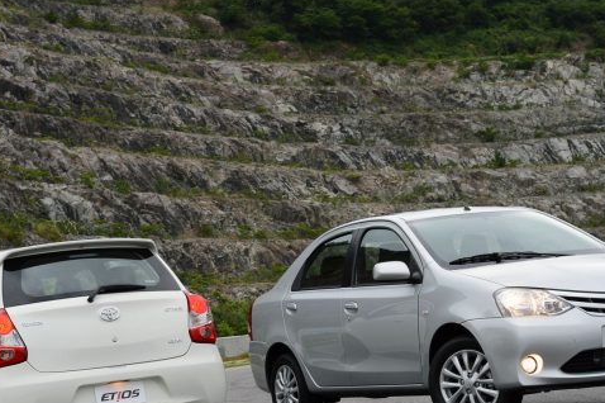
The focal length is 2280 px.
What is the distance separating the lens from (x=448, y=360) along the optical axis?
18326 mm

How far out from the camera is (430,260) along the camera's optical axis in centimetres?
1924

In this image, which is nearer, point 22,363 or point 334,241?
point 22,363

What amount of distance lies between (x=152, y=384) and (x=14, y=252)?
1.54m

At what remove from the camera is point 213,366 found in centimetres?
1855

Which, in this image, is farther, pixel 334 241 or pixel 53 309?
pixel 334 241

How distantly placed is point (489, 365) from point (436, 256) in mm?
1916

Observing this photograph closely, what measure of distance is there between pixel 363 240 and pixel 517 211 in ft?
4.72

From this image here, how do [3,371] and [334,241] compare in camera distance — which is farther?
[334,241]

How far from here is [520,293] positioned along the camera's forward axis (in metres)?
17.6

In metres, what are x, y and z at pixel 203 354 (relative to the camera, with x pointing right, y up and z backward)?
(-0.81, -1.24, -18.55)

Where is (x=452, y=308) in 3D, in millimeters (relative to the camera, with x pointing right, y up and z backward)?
(1203, -858, -18289)

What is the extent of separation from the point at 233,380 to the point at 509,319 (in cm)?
2465

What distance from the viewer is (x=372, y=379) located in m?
20.2

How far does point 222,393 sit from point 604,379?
10.7ft

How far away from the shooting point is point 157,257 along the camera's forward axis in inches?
755

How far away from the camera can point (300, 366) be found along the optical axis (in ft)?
72.0

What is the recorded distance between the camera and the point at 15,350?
17126 millimetres

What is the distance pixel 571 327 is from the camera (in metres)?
17.3

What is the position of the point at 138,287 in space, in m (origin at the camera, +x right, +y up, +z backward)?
(-1.33, -0.69, -18.50)

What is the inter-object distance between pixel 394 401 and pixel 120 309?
918 centimetres
